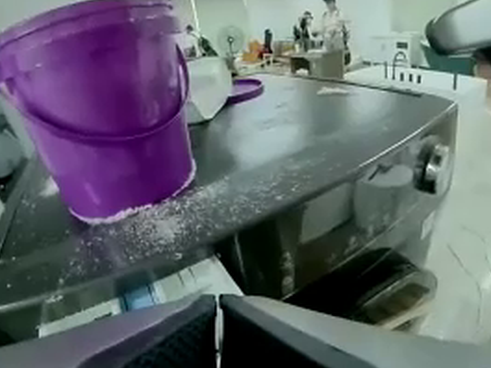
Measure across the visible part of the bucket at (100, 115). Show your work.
Physical span ≈ 12.9 cm
Edge pixels: (27, 126), (186, 91)
Span in the image = √((186 − 27)² + (126 − 91)²) = 163 px
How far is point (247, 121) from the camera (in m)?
0.394
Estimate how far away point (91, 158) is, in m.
0.200
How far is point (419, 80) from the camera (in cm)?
223.6
